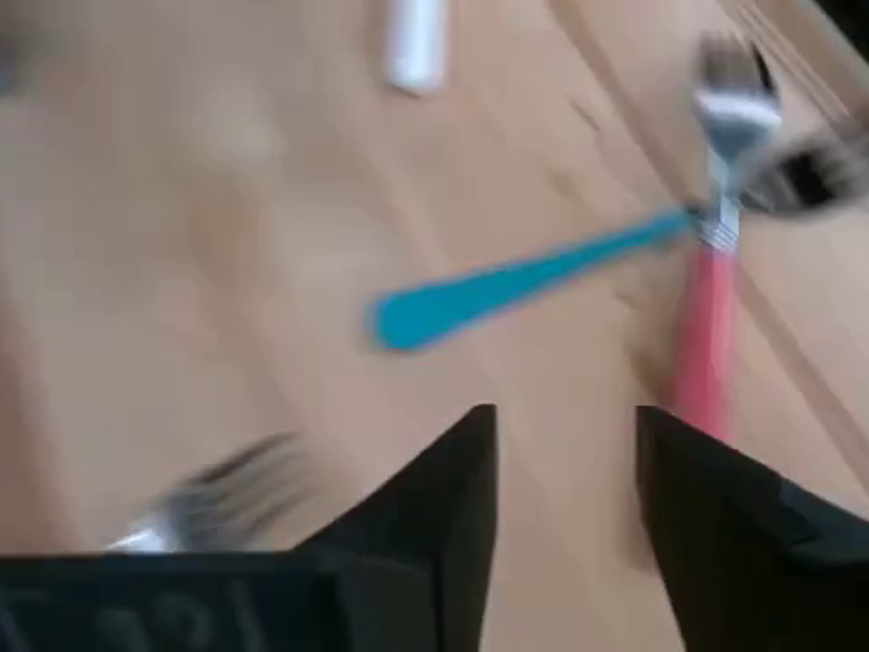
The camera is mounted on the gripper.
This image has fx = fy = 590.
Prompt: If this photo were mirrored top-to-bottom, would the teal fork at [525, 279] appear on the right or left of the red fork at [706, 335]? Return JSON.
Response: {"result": "left"}

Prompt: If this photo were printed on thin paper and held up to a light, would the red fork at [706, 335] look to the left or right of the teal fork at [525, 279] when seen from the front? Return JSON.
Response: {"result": "right"}

